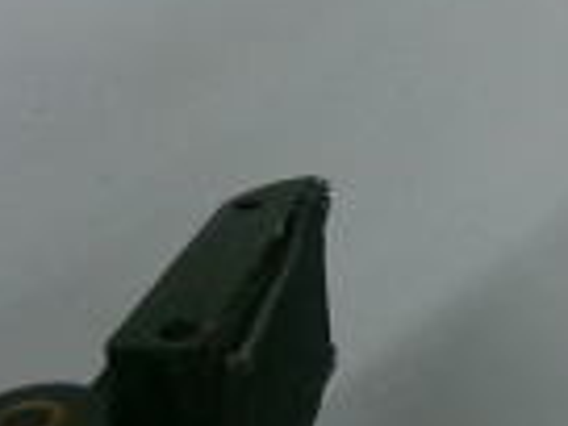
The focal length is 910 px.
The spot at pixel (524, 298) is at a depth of 145 millimeters.
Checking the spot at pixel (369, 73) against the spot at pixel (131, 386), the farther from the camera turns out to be the spot at pixel (369, 73).
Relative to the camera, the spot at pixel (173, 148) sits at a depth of 159 millimeters.
